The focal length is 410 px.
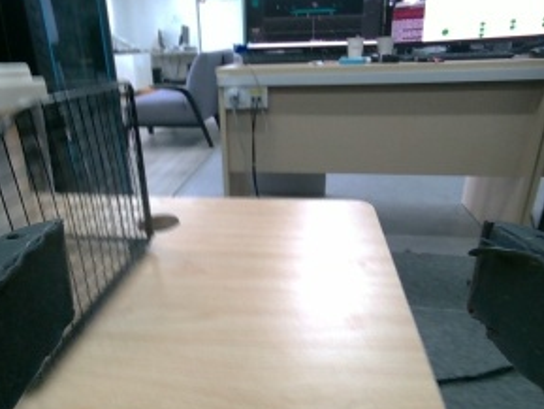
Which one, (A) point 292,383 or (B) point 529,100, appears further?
(B) point 529,100

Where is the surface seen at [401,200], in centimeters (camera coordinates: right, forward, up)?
(68.1, 224.1, 1.9)

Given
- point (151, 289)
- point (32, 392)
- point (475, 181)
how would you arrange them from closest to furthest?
point (32, 392), point (151, 289), point (475, 181)

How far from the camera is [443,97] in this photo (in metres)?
1.541

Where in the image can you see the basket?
(110, 170)

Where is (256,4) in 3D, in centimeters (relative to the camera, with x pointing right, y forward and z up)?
(-7.1, 182.2, 88.8)

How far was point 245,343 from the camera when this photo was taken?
283 millimetres

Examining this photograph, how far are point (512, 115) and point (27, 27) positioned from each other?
1.726 m

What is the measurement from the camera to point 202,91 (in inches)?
130.26

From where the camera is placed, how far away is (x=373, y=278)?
1.184 feet

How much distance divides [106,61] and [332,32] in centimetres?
103.7

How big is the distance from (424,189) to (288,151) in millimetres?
1074

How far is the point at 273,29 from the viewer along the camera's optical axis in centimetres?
185.3

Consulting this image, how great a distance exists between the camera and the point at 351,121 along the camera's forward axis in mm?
1602

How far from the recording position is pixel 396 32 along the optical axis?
6.072ft

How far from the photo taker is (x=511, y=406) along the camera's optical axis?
0.980m

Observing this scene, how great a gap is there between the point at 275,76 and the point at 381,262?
1.282 m

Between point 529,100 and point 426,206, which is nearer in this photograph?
point 529,100
